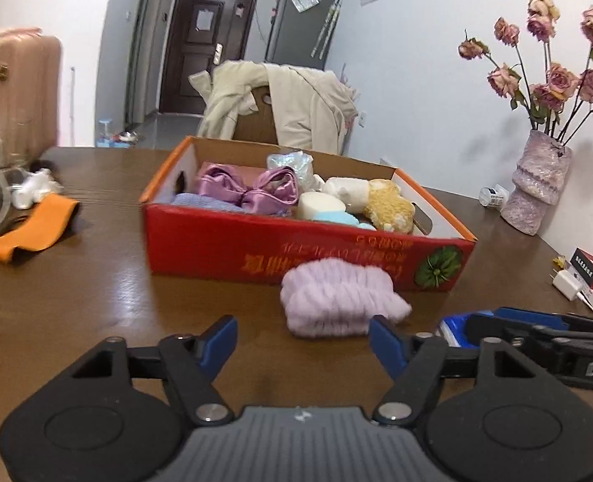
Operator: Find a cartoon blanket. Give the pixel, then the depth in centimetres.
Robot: Cartoon blanket not found
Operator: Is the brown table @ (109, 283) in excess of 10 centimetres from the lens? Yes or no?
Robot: Yes
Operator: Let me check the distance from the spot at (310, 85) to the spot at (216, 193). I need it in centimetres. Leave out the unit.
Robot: 84.2
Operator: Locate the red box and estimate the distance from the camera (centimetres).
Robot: (264, 254), 26.0 centimetres
